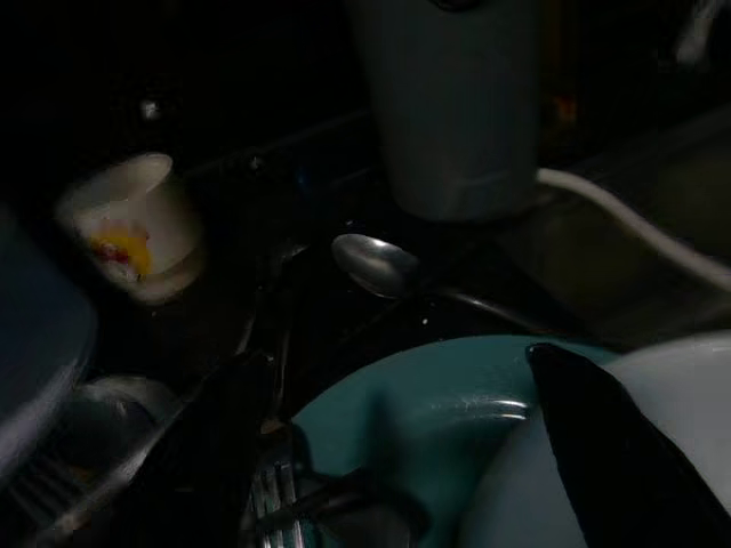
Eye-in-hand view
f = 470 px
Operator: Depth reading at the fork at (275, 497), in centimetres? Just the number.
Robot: 18.2
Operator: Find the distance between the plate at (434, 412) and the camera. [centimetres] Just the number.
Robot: 21.6
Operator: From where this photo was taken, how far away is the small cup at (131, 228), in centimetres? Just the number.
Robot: 30.4
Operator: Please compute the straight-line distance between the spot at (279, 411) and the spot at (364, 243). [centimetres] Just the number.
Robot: 12.2
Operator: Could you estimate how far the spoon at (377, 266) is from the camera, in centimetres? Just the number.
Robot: 29.5
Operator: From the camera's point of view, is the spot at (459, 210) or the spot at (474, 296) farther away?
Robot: spot at (459, 210)
